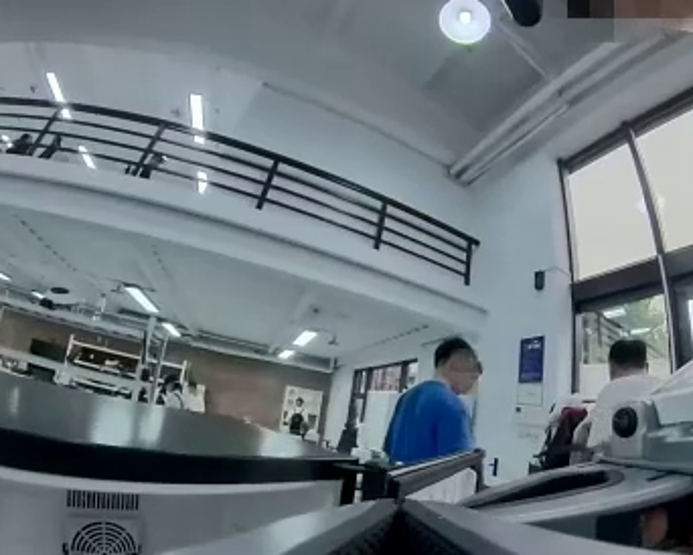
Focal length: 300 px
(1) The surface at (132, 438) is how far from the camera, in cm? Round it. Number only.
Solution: 18
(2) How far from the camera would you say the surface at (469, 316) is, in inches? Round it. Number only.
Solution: 125
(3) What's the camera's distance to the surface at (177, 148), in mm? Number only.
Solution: 2899
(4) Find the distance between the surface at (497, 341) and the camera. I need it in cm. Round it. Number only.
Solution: 285
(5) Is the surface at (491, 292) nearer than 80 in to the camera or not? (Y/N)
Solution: N
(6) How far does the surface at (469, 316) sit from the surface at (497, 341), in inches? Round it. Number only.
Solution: 17
